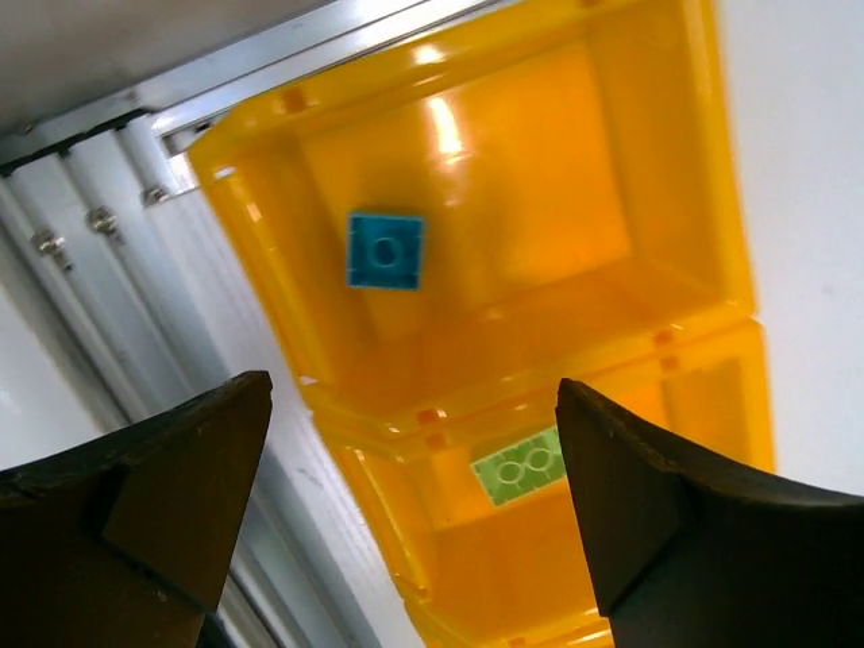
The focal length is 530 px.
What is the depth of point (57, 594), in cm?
6.7
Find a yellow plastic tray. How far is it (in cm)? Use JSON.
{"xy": [550, 131], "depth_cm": 22.9}
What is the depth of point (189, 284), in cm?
24.9
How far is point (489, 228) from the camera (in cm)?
24.2
